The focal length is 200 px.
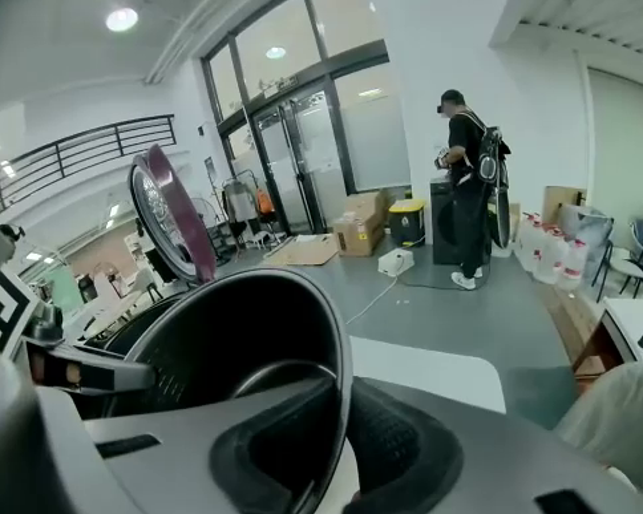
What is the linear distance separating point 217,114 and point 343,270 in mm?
4020

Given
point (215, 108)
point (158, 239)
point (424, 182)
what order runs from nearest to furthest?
1. point (158, 239)
2. point (424, 182)
3. point (215, 108)

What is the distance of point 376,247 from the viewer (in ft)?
8.520

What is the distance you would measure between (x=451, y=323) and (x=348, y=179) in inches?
98.98

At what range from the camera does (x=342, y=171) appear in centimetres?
303.2

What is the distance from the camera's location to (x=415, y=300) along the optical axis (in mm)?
1529

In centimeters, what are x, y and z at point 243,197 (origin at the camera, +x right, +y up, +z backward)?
(-145.6, 112.8, -365.2)

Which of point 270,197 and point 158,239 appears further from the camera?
point 270,197

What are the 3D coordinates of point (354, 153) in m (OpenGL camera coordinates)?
(0.461, 1.556, -2.834)

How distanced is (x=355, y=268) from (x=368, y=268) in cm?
15.6

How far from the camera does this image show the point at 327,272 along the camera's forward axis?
7.793 feet

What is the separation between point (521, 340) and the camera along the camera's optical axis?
2.843 feet

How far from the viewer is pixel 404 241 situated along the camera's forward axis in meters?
2.428

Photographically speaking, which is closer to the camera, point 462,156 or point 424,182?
point 462,156

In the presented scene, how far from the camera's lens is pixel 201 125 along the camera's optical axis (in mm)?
3387

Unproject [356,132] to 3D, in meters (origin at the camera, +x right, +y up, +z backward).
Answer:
(0.476, 1.821, -2.671)

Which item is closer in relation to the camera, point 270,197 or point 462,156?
point 462,156

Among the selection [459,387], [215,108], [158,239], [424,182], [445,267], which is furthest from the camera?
[215,108]

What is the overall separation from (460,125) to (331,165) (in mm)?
2290

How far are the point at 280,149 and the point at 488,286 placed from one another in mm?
3568

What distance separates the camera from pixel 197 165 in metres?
3.881

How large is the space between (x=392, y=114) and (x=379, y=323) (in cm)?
263.2

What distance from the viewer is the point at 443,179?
5.423 feet
